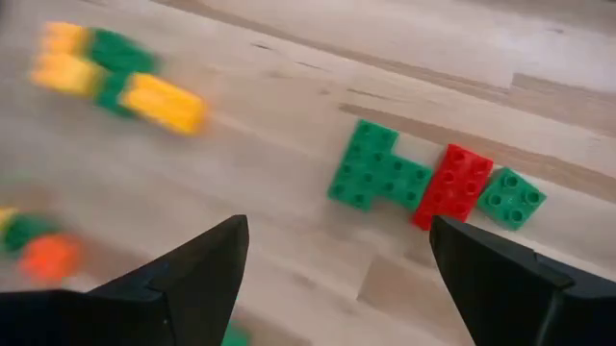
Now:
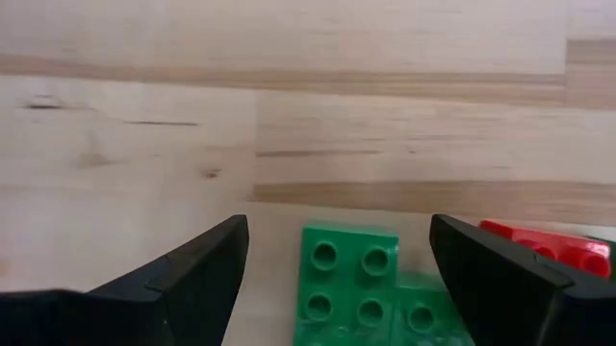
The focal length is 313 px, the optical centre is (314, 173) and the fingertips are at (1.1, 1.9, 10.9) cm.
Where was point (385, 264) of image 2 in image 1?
[388, 139]
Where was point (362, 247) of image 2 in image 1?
[382, 130]
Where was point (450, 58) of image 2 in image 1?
[452, 68]
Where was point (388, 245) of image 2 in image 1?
[392, 133]
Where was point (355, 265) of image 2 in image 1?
[377, 136]
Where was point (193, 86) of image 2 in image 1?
[329, 52]
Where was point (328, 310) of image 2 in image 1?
[360, 151]
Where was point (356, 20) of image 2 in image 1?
[409, 39]
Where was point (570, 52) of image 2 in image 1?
[515, 80]
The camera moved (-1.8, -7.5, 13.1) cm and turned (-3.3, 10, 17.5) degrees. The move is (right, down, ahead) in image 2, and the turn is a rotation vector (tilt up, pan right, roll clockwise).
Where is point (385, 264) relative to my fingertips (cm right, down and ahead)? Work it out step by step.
Match in image 1: (388, 139)
Lens distortion: small
With the camera's turn undone = (388, 139) rotated by (3.3, -10, -17.5) degrees = (317, 110)
Disparity in y = 110 - 264 = -154 px
Pixels from centre = 110 - 173 = -63 px
Depth = (focal length · move down - pixels from centre · move ahead) / disparity = (313 · (-7.5) - (-63) · 13.1) / (-154) = (-2347.5 - (-825.3)) / (-154) = -1522.2 / (-154) = 9.9 cm
Right of the camera = (x - centre x) · depth / focal length = (385 - 314) · 9.9 / 313 = 2.2 cm
Down from the camera = (y - centre y) · depth / focal length = (264 - 173) · 9.9 / 313 = 2.9 cm
From the fingertips = (right, down, depth) - fingertips = (2.2, 2.9, 9.9) - (1.1, 1.9, 10.9) = (1.1, 1.0, -1.0) cm
If I closed now, would that point be between the fingertips? yes
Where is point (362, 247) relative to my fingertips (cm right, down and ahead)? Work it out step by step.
Match in image 1: (382, 130)
Lens distortion: small
With the camera's turn undone = (382, 130) rotated by (3.3, -10, -17.5) degrees = (309, 102)
Disparity in y = 102 - 247 = -145 px
Pixels from centre = 102 - 173 = -71 px
Depth = (focal length · move down - pixels from centre · move ahead) / disparity = (313 · (-7.5) - (-71) · 13.1) / (-145) = (-2347.5 - (-930.1)) / (-145) = -1417.4 / (-145) = 9.8 cm
Right of the camera = (x - centre x) · depth / focal length = (362 - 314) · 9.8 / 313 = 1.5 cm
Down from the camera = (y - centre y) · depth / focal length = (247 - 173) · 9.8 / 313 = 2.3 cm
From the fingertips = (right, down, depth) - fingertips = (1.5, 2.3, 9.8) - (1.1, 1.9, 10.9) = (0.4, 0.4, -1.1) cm
If I closed now, would that point be between the fingertips? yes
